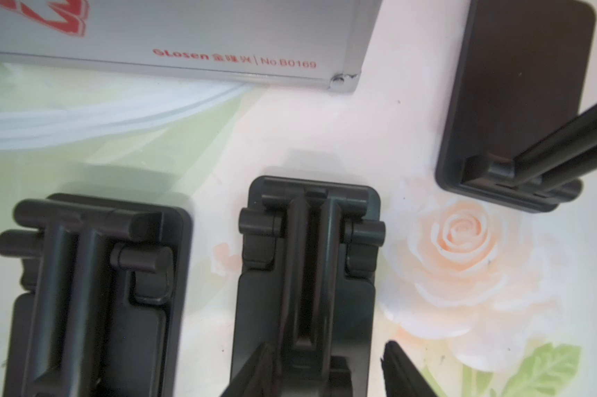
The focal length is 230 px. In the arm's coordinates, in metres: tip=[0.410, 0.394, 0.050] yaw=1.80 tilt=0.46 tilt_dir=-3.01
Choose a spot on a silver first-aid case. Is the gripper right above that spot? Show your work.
Silver first-aid case: pixel (258, 41)
Where the gripper would land: (327, 334)
Gap right in the image ~ -0.029 m
Gap up in the image ~ 0.117 m
Image right, in the arm's axes = (cos(yaw), sin(yaw)) = (cos(1.80), sin(1.80)) = (-0.227, 0.974)
Image up, in the arm's axes = (-sin(yaw), cos(yaw)) = (-0.974, -0.227)
Move = gap right * image right + gap up * image up = -0.029 * (-0.227, 0.974) + 0.117 * (-0.974, -0.227) = (-0.107, -0.055) m
New position = tip + move = (0.410, 0.394) + (-0.107, -0.055) = (0.303, 0.339) m
Length of the move = sqrt((-0.107)**2 + (-0.055)**2) = 0.120 m
Lined up (within 0.02 m)? 0.120 >= 0.02, so no
